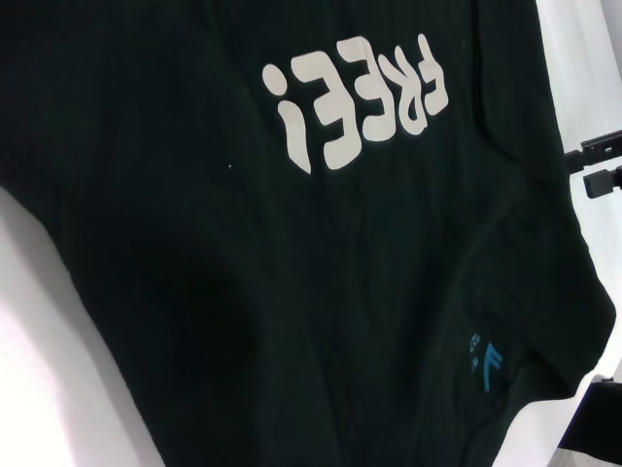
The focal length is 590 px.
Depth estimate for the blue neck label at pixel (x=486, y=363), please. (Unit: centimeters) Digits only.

33.5

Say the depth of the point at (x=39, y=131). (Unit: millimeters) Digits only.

152

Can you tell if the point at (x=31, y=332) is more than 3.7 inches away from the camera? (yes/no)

Yes

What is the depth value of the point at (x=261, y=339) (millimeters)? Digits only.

176

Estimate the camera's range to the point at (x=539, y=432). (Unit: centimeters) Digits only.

39.0

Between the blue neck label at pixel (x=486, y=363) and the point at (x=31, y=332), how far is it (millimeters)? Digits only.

253

